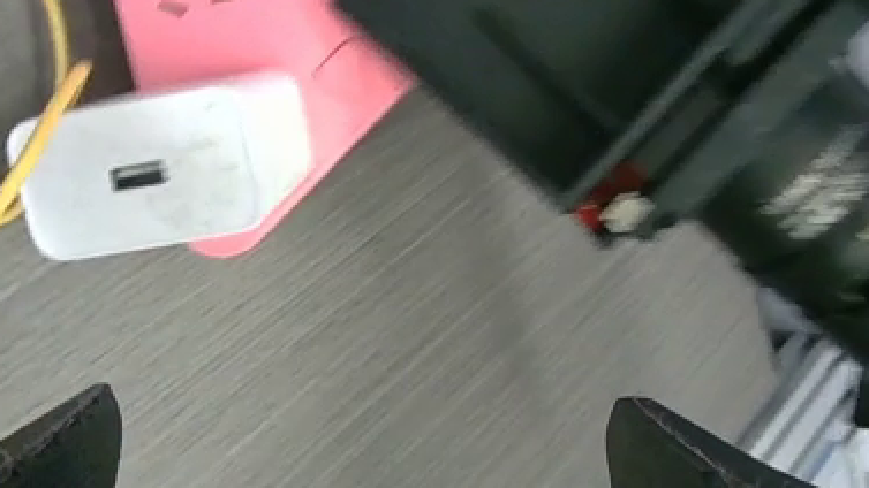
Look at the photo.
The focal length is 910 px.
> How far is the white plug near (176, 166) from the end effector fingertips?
7.2 centimeters
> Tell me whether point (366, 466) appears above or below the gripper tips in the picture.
below
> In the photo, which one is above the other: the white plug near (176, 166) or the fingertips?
the white plug near (176, 166)
